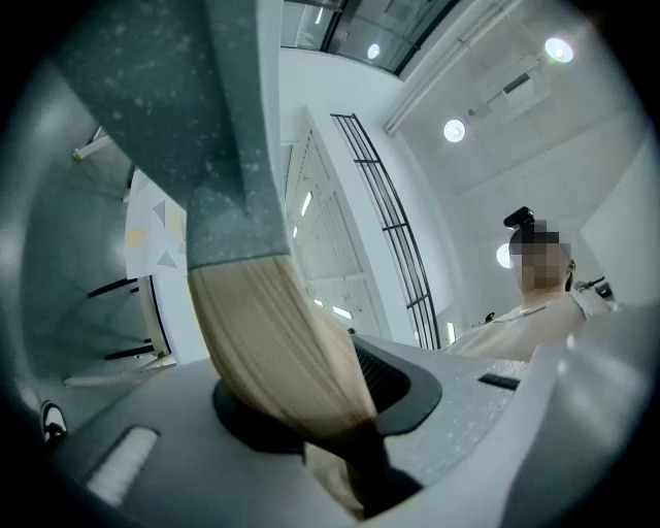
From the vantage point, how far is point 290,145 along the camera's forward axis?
3.785 metres

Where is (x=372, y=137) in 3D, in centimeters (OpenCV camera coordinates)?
(104.7, -302.4, 313.1)

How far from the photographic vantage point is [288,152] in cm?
397.9

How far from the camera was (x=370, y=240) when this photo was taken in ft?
8.295

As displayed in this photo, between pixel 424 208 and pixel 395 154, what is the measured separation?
5.229ft

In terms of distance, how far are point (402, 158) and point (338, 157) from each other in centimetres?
211.2

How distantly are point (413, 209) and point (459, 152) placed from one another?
2034mm

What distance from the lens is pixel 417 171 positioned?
11.717 ft

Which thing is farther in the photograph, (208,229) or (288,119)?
(288,119)

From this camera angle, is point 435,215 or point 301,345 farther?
point 435,215

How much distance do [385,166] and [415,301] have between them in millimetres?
2972

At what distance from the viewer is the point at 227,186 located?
59 millimetres

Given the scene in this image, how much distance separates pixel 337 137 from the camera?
2649 millimetres

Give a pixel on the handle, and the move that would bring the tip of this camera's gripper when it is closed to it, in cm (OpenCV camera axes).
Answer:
(278, 340), offset (-2.9, -2.0, -5.1)

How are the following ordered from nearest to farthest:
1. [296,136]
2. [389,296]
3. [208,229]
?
[208,229], [389,296], [296,136]

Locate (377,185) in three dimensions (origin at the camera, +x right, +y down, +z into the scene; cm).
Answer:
(96.6, -153.8, 286.5)

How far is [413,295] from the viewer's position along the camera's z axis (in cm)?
275.5

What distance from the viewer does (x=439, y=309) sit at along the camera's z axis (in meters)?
3.160
